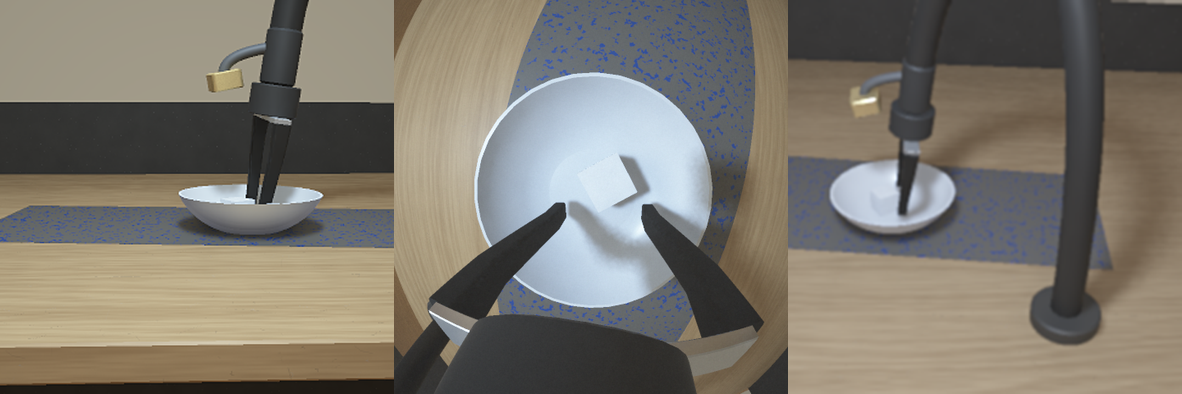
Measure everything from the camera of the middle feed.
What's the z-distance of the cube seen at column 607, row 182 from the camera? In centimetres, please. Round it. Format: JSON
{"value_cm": 14}
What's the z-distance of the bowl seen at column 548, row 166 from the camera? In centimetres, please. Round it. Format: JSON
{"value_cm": 17}
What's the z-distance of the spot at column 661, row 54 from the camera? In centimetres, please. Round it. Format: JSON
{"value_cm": 15}
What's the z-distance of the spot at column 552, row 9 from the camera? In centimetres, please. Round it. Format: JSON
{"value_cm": 14}
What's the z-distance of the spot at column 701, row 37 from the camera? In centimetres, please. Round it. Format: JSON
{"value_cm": 14}
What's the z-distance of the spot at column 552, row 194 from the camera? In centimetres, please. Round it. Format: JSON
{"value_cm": 18}
